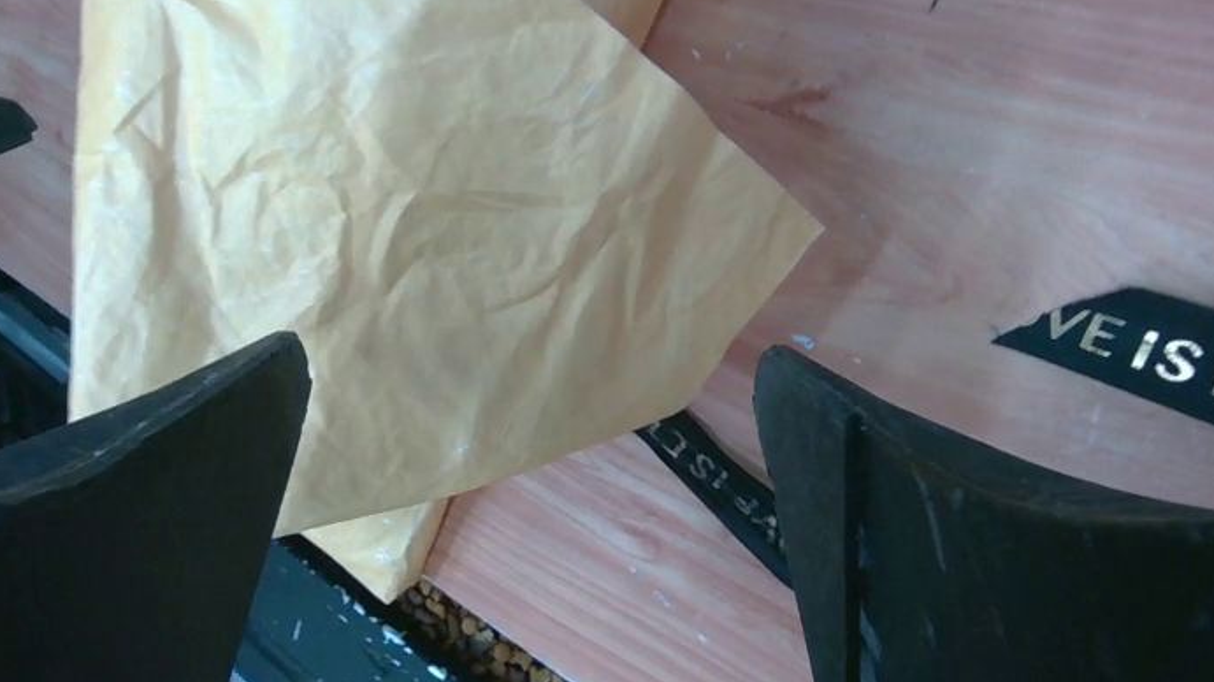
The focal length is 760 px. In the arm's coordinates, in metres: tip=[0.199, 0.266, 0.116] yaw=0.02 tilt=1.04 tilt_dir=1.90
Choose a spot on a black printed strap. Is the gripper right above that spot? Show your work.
Black printed strap: at (1209, 362)
Where the gripper would land: (691, 340)
Offset right in the picture ≈ 0.126 m
Offset up in the picture ≈ -0.005 m
Picture right, in the arm's axes = (cos(yaw), sin(yaw)) = (cos(0.02), sin(0.02)) = (1.000, 0.020)
Picture up, in the arm's axes = (-sin(yaw), cos(yaw)) = (-0.020, 1.000)
Move = offset right * picture right + offset up * picture up = 0.126 * (1.000, 0.020) + (-0.005) * (-0.020, 1.000) = (0.126, -0.002) m
Target = tip + move = (0.199, 0.266) + (0.126, -0.002) = (0.325, 0.264) m
Length of the move = sqrt(0.126^2 + (-0.002)^2) = 0.126 m
Lined up (within 0.02 m)? 0.126 >= 0.02, so no
